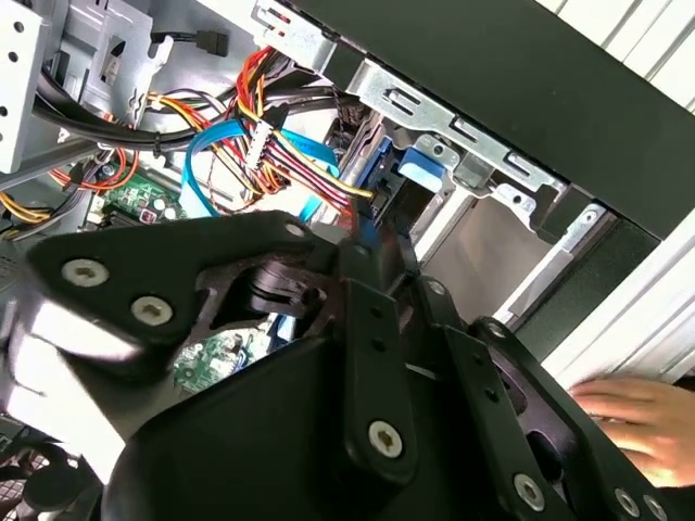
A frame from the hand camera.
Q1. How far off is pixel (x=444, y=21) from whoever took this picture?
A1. 124mm

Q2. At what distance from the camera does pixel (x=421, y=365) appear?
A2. 103mm

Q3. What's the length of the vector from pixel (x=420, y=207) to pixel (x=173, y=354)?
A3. 121mm

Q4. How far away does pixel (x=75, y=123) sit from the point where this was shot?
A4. 218mm

